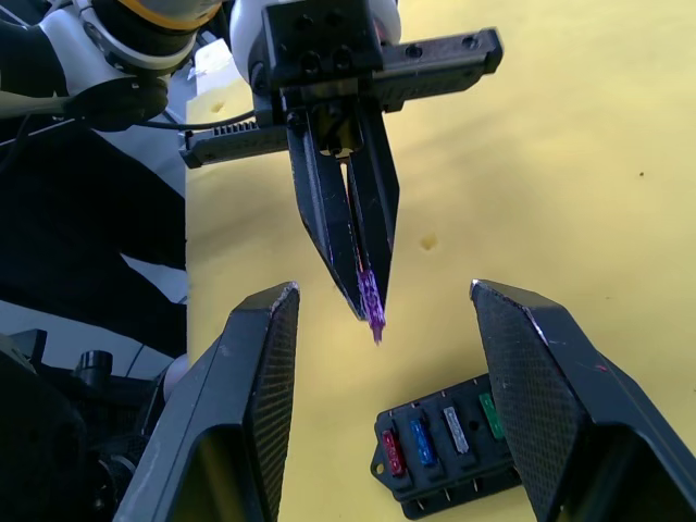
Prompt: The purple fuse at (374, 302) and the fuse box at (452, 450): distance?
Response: 10.4 cm

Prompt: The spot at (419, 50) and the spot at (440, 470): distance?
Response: 16.7 cm

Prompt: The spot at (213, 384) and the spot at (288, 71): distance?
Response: 10.2 cm

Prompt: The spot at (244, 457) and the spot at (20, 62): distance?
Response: 28.7 cm

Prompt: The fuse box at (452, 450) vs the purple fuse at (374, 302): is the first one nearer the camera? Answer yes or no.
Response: no

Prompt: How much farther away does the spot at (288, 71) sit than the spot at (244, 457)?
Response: 7.1 cm

